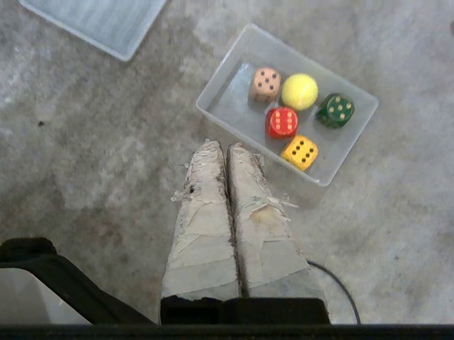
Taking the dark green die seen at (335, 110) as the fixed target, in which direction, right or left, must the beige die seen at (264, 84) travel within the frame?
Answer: Right.
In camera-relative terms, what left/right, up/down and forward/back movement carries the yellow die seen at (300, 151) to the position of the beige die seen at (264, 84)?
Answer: 6 centimeters to the left, 12 centimeters up, 1 centimeter forward.
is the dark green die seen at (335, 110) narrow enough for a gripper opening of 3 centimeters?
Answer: No.
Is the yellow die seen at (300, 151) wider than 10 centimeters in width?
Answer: No.
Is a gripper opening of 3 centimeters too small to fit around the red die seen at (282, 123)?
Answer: Yes.
